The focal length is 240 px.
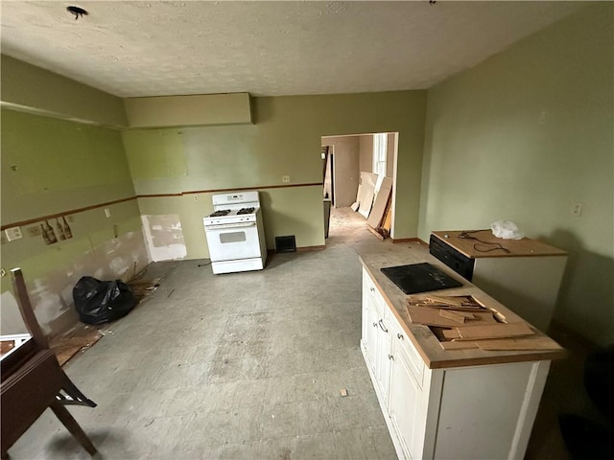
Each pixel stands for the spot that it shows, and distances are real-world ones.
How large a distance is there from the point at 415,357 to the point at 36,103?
3463 mm

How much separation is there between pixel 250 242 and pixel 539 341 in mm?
3127

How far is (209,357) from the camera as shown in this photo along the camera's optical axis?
207cm

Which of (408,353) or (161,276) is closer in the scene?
(408,353)

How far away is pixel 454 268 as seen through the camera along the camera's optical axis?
1.93 m

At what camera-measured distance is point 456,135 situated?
3.23m

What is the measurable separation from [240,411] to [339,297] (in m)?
1.55

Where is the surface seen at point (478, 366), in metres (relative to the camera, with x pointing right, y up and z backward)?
(0.64, -0.51, -0.91)

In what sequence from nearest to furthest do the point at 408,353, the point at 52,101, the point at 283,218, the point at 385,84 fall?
the point at 408,353 → the point at 52,101 → the point at 385,84 → the point at 283,218

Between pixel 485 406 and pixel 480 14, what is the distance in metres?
2.41

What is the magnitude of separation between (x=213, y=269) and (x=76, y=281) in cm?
149

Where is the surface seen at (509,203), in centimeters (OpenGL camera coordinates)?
(205, 27, -246)

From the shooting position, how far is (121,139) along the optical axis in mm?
3670

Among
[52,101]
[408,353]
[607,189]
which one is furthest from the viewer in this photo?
[52,101]

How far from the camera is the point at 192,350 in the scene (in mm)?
2166

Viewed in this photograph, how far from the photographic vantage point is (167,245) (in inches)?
163

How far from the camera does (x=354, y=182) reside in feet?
25.2

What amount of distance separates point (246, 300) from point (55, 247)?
6.57 ft

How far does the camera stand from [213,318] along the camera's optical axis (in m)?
2.60

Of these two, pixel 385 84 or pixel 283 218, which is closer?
pixel 385 84

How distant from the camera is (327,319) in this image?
2.47 metres

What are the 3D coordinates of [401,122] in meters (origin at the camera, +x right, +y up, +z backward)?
(1.52, 1.73, -3.90)

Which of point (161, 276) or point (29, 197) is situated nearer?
point (29, 197)
